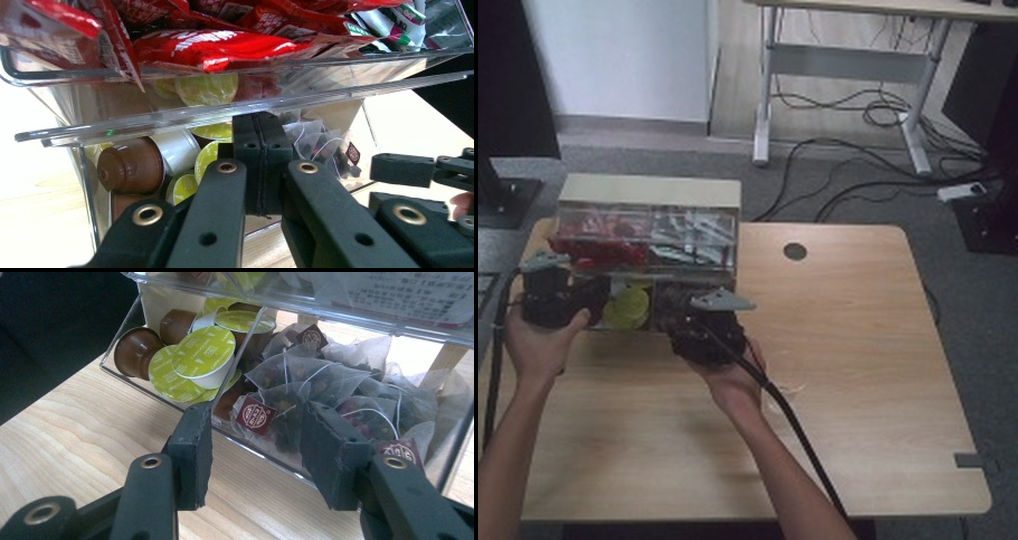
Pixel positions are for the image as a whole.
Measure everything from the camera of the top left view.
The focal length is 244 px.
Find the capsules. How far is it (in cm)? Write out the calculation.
Pixel: (133, 164)
Endpoints: (98, 165), (162, 165)
Span in pixels = 162 - 98 = 64 px
Actual span: about 4.5 cm
Distance from the camera = focal length * actual span / span in pixels = 244 * 4.5 / 64 = 17.2 cm
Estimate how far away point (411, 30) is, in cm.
15.9
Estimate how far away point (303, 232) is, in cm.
7.1
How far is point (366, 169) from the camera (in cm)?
26.1
